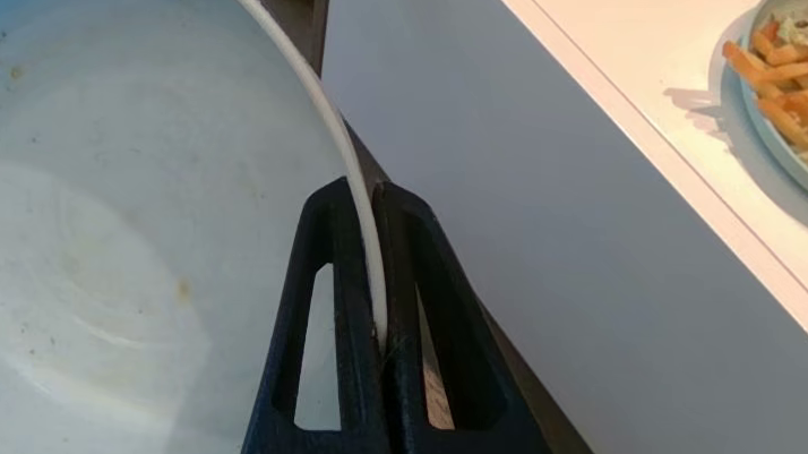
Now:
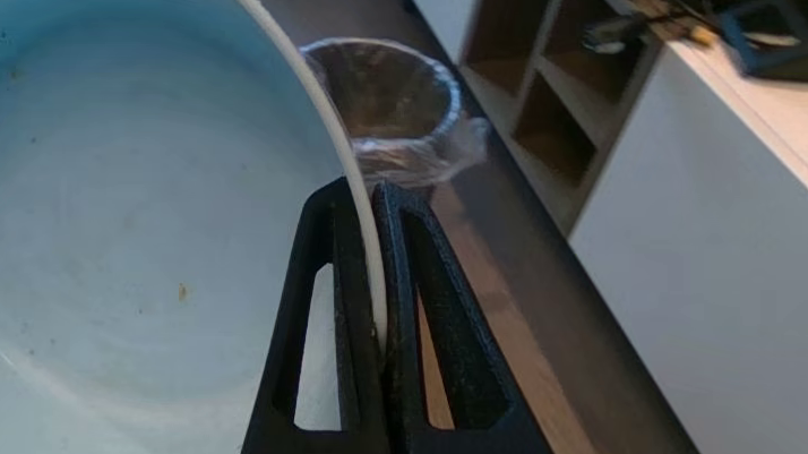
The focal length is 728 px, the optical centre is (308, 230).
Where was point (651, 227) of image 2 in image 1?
[389, 67]
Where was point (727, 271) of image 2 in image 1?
[466, 118]
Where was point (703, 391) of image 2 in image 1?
[473, 243]
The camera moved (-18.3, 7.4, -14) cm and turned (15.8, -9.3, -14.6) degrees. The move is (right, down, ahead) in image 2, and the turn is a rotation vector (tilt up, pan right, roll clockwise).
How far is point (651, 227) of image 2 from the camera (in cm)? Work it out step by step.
Match in image 1: (389, 67)
Lens distortion: small
Without the rotation = (389, 67) rotated by (-15.8, 9.3, 14.6) degrees = (523, 308)
Shift in x = 523 - 651 = -128 px
Pixels from centre = 523 - 308 = 215 px
Depth = (focal length * move right - pixels from centre * move ahead) / shift = (728 * (-18.3) - 215 * (-14)) / (-128) = (-13322.4 - (-3010)) / (-128) = -10312.4 / (-128) = 80.6 cm
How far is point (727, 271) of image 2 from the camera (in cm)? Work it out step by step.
Match in image 1: (466, 118)
Lens distortion: small
Without the rotation = (466, 118) rotated by (-15.8, 9.3, 14.6) degrees = (594, 380)
Shift in x = 594 - 727 = -133 px
Pixels from centre = 594 - 308 = 286 px
Depth = (focal length * move right - pixels from centre * move ahead) / shift = (728 * (-18.3) - 286 * (-14)) / (-133) = (-13322.4 - (-4004)) / (-133) = -9318.4 / (-133) = 70.1 cm
